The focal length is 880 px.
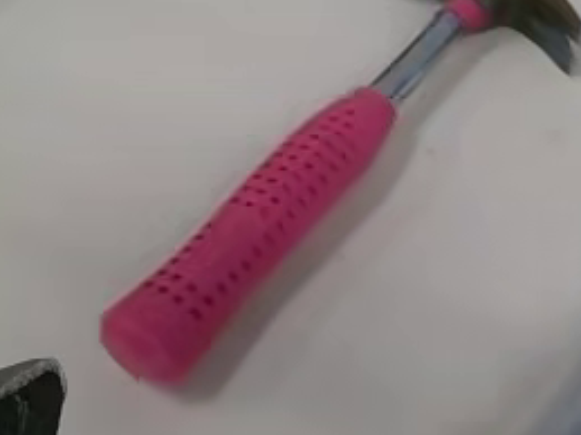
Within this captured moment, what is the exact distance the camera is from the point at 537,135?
251mm

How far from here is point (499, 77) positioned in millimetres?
269

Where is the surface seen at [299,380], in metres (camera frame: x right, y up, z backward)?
(0.002, -0.037, -0.194)

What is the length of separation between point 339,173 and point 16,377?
14.3 centimetres

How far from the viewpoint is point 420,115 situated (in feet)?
0.839

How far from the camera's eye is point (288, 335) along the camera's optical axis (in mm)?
203

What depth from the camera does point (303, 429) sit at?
0.186 m

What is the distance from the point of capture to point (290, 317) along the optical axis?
0.206 meters

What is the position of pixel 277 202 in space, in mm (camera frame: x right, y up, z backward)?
(-3, 3, -213)

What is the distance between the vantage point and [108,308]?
0.634 ft

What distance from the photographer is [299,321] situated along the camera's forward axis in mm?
205

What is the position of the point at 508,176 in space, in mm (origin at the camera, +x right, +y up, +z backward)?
(59, 11, -239)

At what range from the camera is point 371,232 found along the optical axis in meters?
0.225

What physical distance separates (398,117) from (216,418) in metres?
0.108
